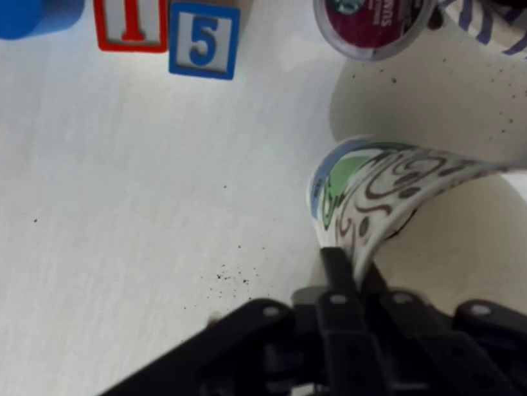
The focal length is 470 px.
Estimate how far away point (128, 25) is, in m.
0.199
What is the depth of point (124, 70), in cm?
23.8
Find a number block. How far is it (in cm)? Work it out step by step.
Pixel: (202, 23)
Edges: (170, 37), (237, 43)
Size in the image = sqrt((237 - 170)^2 + (43 - 37)^2) = 67 px
Real size ≈ 2.9 cm
Distance = focal length * real size / size in the image = 470 * 2.9 / 67 = 20.3 cm
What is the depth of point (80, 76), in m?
0.238
